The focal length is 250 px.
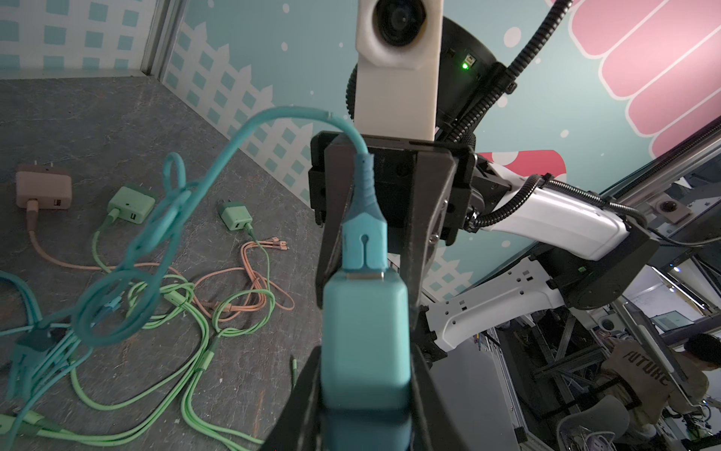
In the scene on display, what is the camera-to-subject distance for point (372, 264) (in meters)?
0.08

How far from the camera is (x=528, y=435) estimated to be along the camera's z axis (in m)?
0.67

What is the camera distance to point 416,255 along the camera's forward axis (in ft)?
0.34

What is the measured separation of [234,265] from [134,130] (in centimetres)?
29.9

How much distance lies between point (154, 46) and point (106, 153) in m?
0.33

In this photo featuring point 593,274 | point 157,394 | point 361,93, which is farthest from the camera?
point 593,274

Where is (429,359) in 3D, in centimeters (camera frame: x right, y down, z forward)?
(10.7, 22.1, 42.1)

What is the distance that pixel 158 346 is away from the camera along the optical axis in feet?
0.99

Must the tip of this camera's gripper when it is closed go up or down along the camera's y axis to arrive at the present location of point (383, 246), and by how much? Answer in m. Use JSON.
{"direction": "up", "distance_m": 0.042}

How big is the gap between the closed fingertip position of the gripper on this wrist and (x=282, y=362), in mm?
351

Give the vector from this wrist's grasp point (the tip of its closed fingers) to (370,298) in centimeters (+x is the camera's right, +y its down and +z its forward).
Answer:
(0.3, -2.9, -1.9)

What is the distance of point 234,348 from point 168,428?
97mm

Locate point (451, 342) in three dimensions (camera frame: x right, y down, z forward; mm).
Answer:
(141, 190, 411)

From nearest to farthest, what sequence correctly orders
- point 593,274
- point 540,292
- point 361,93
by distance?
point 361,93 → point 593,274 → point 540,292

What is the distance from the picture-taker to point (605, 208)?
28.3cm

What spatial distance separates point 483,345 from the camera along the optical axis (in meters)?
0.85

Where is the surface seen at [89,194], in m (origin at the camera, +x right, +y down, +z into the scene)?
(-0.384, -0.030, 0.349)

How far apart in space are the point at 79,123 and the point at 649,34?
3.231 feet

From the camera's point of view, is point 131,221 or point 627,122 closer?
point 131,221

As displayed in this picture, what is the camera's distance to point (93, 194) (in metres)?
0.35

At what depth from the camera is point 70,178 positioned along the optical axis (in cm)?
32.2

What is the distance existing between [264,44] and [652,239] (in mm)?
717

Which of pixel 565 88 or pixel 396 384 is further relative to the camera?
pixel 565 88

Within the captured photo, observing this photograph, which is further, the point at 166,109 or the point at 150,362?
the point at 166,109

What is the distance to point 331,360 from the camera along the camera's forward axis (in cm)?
7.2

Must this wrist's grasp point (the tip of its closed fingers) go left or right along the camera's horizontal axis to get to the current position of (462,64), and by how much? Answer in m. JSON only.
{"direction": "right", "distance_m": 0.070}

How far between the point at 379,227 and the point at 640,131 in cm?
74.1
